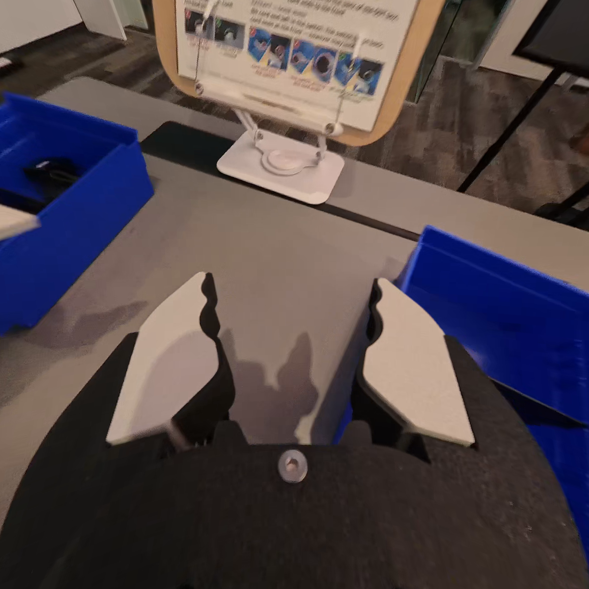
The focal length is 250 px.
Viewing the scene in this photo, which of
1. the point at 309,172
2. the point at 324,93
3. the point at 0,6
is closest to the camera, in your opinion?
the point at 324,93

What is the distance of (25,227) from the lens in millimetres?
139

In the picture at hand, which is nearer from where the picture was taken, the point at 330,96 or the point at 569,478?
the point at 569,478

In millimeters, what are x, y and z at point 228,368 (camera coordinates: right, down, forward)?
(-22, 24, 81)

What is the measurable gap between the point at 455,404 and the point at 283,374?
25.9 cm

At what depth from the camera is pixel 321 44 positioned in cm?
29.3

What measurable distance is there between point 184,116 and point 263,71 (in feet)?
1.065

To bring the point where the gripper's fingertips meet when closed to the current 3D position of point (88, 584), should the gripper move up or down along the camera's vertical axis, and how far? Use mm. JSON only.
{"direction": "down", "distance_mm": 52}

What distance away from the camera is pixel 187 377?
2.75 inches

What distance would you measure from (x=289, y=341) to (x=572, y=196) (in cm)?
84.7

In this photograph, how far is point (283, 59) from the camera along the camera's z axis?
0.309 metres

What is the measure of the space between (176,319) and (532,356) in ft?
1.428

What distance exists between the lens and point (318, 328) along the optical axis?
13.41 inches

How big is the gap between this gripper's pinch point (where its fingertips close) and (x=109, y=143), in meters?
0.414

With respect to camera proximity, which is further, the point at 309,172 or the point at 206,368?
the point at 309,172

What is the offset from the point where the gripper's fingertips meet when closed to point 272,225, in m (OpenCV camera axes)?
(-0.037, -0.108, 0.279)

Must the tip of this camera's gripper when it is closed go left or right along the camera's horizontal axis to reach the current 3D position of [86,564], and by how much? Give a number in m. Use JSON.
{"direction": "left", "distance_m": 0.031}

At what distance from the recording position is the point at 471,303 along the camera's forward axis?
0.370 meters

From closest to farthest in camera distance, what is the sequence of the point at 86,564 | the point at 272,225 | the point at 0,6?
1. the point at 86,564
2. the point at 272,225
3. the point at 0,6

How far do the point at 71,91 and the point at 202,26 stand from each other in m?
0.465

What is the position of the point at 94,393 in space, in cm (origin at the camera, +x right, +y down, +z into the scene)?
(-5.3, 2.6, 6.5)

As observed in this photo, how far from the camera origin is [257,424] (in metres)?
0.279

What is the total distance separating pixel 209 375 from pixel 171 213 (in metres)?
0.419

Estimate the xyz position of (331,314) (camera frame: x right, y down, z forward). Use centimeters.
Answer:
(5.3, 2.9, 35.2)

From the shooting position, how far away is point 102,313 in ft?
1.056

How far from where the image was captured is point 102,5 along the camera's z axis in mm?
2193

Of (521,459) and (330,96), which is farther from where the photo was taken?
(330,96)
